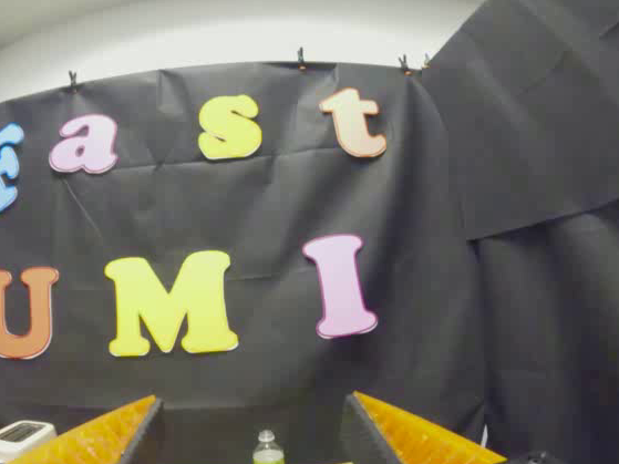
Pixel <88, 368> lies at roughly 78.7 cm from the camera.
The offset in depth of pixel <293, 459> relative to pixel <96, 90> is -20.9 cm.
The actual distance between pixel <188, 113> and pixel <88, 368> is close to 96.1 cm.
